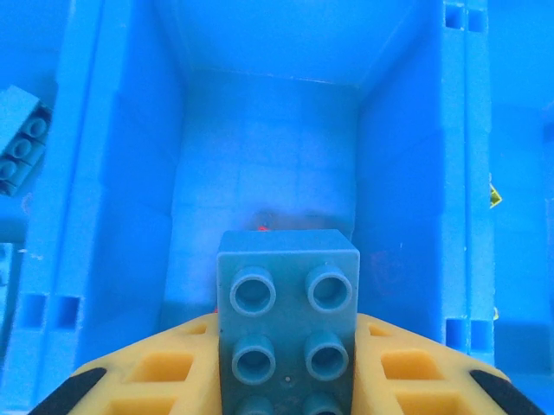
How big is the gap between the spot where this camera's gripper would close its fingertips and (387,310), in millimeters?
102

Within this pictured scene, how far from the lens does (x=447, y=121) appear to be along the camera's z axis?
0.141m

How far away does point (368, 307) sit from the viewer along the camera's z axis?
20.1cm

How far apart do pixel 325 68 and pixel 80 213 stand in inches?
7.22

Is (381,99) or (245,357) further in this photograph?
(381,99)

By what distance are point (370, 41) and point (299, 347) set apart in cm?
19.0

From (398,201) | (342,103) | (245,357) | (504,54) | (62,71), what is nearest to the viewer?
(245,357)

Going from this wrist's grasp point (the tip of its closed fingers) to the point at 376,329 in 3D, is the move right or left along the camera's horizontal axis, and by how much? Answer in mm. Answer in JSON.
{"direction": "right", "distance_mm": 21}

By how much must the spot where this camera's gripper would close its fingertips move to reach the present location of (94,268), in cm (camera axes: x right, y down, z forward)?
(-7.0, -1.3, 3.1)

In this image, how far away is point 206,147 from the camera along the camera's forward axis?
0.240 m

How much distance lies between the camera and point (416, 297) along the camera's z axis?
0.486 ft

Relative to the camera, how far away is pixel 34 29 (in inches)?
9.22

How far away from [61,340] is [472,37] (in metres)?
0.203

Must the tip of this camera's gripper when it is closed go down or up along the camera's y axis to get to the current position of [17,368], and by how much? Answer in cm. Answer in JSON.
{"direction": "down", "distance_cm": 1.9}

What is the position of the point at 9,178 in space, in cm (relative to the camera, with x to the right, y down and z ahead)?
(-16.9, -1.8, 20.9)

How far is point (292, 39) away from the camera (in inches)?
8.18

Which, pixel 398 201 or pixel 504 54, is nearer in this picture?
pixel 398 201

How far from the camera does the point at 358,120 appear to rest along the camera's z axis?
25.1cm

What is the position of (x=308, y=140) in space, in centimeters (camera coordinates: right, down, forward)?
(2.0, -4.9, 24.8)

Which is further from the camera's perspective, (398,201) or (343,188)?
(343,188)

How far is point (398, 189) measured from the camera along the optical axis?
0.177 meters

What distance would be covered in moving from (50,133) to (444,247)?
15.6cm

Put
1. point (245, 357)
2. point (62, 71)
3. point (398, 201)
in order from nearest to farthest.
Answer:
point (245, 357), point (62, 71), point (398, 201)

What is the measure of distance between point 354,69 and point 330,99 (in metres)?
0.029

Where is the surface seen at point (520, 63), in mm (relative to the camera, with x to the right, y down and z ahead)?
(152, -92, 213)

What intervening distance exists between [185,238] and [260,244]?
169 millimetres

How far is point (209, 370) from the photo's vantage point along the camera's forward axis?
0.063 m
